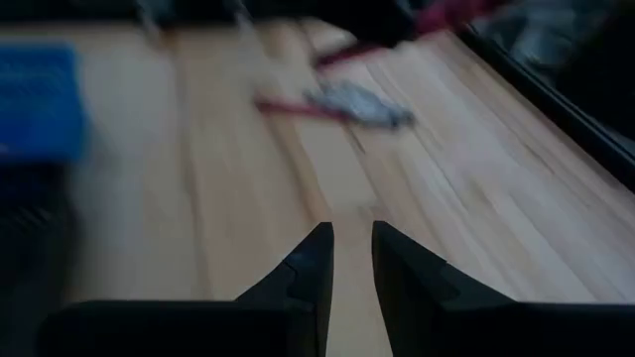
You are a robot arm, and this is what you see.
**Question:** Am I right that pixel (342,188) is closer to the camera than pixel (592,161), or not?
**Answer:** Yes

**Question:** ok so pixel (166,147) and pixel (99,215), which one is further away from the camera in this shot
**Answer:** pixel (166,147)

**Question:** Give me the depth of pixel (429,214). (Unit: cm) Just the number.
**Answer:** 26

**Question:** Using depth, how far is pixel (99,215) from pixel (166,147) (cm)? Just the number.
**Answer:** 7

